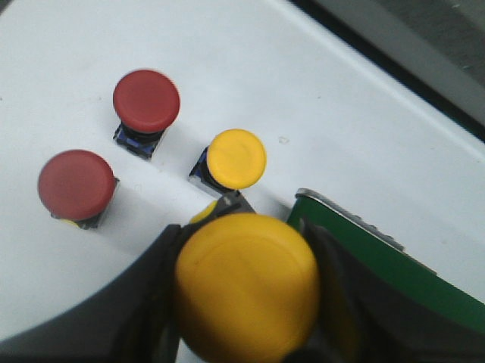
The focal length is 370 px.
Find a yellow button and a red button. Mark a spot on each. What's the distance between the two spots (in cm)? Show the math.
Yellow button: at (236, 154), depth ≈ 22.9 cm
Red button: at (145, 96), depth ≈ 21.9 cm
Offset in the image plane ≈ 6.3 cm
Depth offset = 22.9 − 21.9 = 1.0 cm
Distance = √(offset in the image plane² + depth offset²) = √(6.3² + 1.0²) = 6.4 cm
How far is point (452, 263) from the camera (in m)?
0.347
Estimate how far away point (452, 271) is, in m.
0.345
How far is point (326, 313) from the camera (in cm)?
8.7
